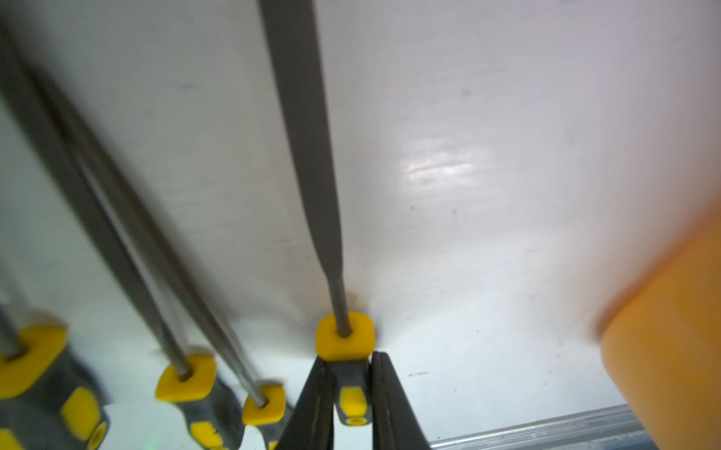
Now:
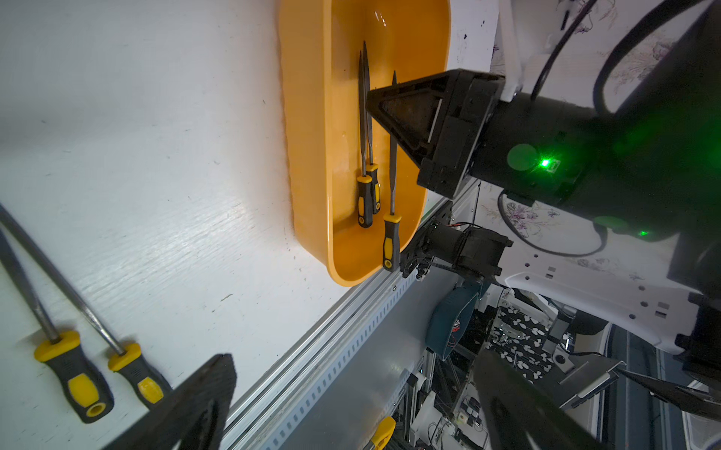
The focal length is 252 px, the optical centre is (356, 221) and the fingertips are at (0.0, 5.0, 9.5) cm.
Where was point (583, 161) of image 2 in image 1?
out of view
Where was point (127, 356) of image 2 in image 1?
[266, 413]
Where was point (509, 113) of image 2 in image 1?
out of view
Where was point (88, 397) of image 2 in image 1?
[211, 442]
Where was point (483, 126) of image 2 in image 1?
out of view
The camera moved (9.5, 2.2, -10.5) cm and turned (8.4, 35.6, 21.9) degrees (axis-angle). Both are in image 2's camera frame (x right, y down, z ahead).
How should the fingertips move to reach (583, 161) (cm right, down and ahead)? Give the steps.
Same point in image 1: out of view, so can't triangulate
Estimated depth ≈ 13.9 cm
Right of the camera ≈ 12.5 cm
Down from the camera ≈ -3.1 cm
From the fingertips = (right, down, depth) − fingertips = (12.5, -3.1, 13.9) − (0.0, 5.0, 9.5) = (12.5, -8.1, 4.4) cm
Is that point where the fingertips would close? no
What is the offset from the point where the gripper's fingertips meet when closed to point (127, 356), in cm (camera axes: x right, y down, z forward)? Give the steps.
Same point in image 1: (266, 413)
Lens distortion: small
With the camera's turn undone = (266, 413) rotated by (-8.4, -35.6, -21.9) degrees = (135, 681)
Parallax in y = 681 − 356 = 325 px
Pixels from centre = 681 − 221 = 460 px
Depth = (focal length × move down − pixels from centre × move ahead) / parallax = (252 × 2.2 − 460 × (-10.5)) / 325 = (554.4 − (-4830)) / 325 = 5384.4 / 325 = 16.6 cm
Right of the camera ≈ -15.1 cm
Down from the camera ≈ 8.3 cm
From the fingertips = (right, down, depth) − fingertips = (-15.1, 8.3, 16.6) − (0.0, 5.0, 9.5) = (-15.1, 3.3, 7.1) cm
Is that point where the fingertips would close? no
